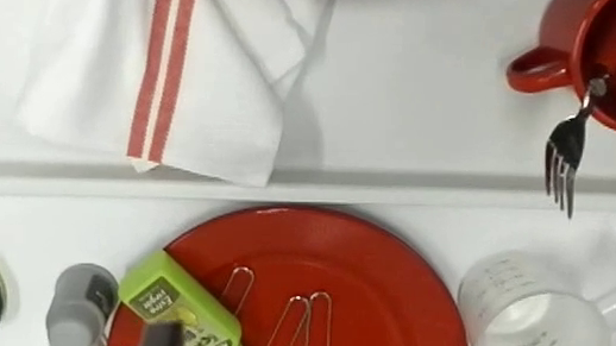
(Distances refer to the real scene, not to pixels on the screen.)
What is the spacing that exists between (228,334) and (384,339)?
11.5 centimetres

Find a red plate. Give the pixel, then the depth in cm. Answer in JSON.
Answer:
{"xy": [383, 338], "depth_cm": 59.7}

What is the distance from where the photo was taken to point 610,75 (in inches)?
19.86

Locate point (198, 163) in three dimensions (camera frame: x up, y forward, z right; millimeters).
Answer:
(5, 531, -67)

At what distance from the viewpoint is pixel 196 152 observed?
1.736 ft

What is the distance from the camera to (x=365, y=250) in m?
0.575

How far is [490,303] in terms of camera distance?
0.563 metres

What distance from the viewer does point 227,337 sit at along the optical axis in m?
0.549

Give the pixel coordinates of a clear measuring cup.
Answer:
[526,338]

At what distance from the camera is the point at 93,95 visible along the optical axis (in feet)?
1.712

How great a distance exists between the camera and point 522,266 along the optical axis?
0.574 metres

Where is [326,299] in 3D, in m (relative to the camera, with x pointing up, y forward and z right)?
(-0.086, 0.589, 0.012)

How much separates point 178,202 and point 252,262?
0.207 feet

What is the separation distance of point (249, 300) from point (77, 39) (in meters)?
0.204

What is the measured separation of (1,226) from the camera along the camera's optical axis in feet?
1.920

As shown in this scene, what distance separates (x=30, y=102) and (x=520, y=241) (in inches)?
12.99
